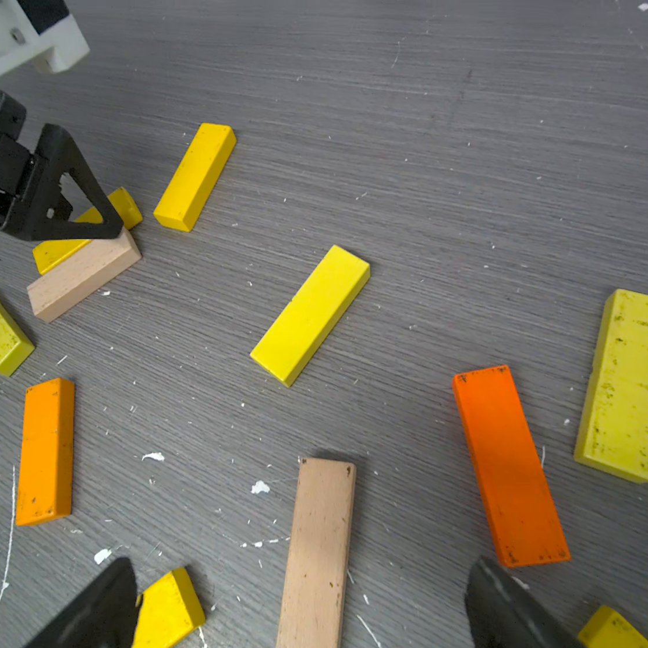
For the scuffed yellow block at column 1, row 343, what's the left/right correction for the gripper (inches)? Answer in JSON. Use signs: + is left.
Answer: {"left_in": 9.6}
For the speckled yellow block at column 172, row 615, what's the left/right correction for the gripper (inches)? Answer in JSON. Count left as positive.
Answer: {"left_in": 2.9}
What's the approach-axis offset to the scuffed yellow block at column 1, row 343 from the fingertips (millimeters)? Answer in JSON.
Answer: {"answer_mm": 210}
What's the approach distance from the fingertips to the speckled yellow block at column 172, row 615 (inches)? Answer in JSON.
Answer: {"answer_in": 2.5}
